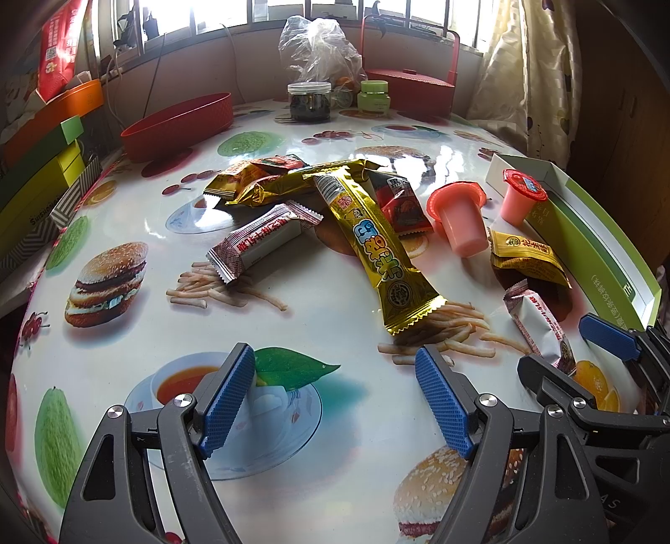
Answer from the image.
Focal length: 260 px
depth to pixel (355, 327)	13.3 cm.
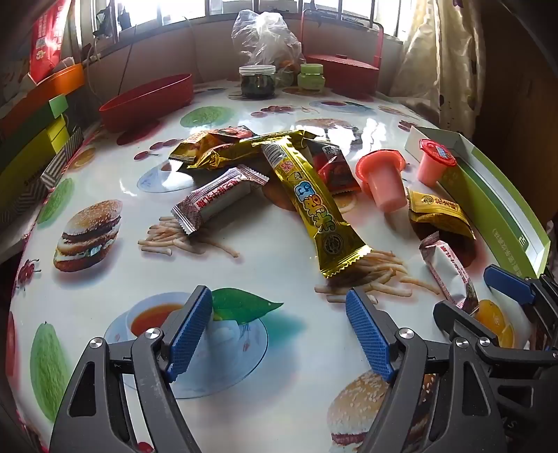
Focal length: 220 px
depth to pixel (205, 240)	14.6 cm.
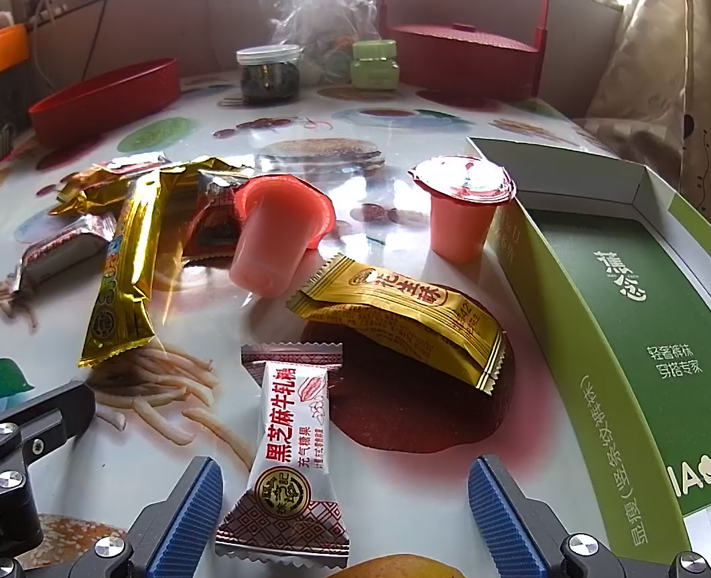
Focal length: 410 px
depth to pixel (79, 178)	24.6 cm.
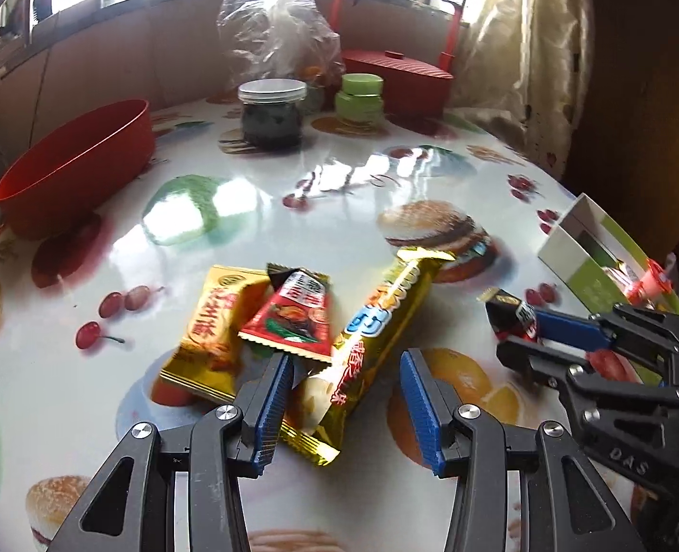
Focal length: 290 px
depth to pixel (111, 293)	14.6 cm.
